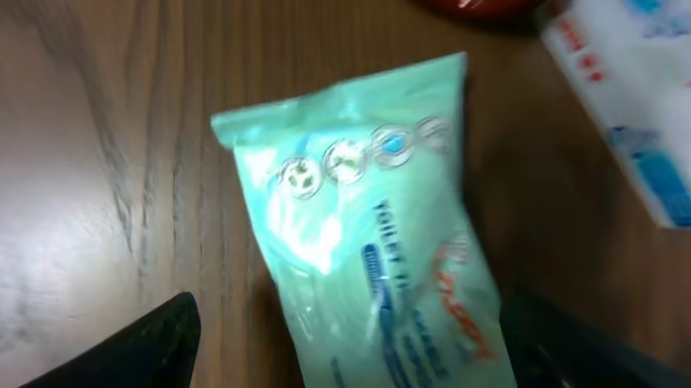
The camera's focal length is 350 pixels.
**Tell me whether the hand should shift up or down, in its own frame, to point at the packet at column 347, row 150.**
Up

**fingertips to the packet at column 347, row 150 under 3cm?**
No

